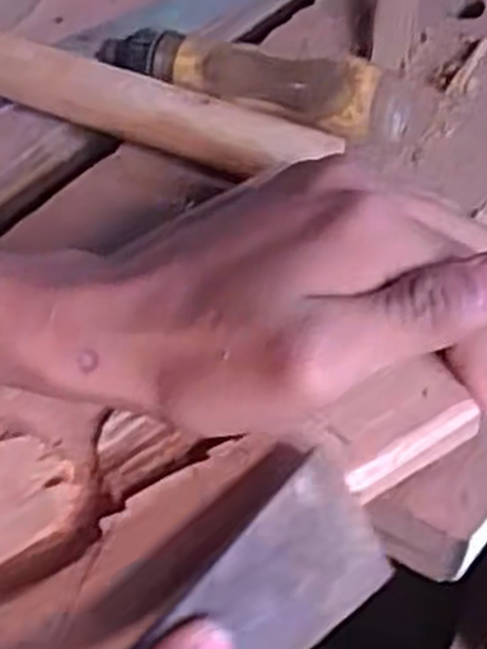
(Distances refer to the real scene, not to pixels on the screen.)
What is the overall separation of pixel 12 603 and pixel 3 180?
0.19m

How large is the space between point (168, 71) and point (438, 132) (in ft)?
0.39

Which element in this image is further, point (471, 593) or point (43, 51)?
point (471, 593)

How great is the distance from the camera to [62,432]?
1.039ft

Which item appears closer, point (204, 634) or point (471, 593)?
point (204, 634)

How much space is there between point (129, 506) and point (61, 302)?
0.06m

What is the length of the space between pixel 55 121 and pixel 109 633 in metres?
0.23

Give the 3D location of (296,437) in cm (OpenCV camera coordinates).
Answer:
(1.6, 3.4, 28.9)

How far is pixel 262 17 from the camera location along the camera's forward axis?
1.489 feet

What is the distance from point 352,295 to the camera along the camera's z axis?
0.827 feet

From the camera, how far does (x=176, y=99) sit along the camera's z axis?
0.39m

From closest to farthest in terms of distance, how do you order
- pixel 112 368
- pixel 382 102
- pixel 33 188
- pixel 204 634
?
pixel 204 634, pixel 112 368, pixel 382 102, pixel 33 188

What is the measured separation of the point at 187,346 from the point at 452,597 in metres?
0.27

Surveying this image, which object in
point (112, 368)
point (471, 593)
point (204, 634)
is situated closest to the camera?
point (204, 634)

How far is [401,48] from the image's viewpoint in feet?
1.34

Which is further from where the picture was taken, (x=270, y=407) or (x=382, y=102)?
(x=382, y=102)

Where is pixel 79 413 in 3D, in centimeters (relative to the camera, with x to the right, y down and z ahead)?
(-5.3, 2.9, 31.8)

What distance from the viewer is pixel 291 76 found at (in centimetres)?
38.2

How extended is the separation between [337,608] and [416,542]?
0.155 ft

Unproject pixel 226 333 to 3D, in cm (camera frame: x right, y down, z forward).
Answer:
(-0.4, 0.2, 25.1)

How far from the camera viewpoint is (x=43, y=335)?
27.3 centimetres

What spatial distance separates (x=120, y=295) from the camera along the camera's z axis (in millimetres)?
272

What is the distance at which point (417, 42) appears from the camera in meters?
0.42
